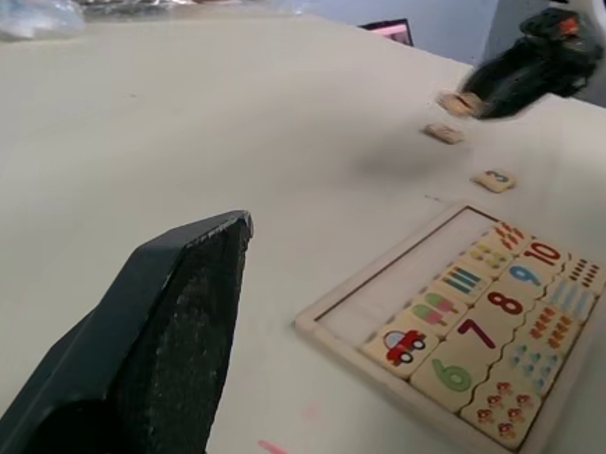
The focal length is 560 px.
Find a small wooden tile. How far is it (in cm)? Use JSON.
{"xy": [404, 343], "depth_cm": 28.0}
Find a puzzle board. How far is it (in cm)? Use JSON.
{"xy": [470, 322], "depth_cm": 30.4}
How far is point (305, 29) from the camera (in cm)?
82.1
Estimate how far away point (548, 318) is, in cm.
32.0
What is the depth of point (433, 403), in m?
0.251
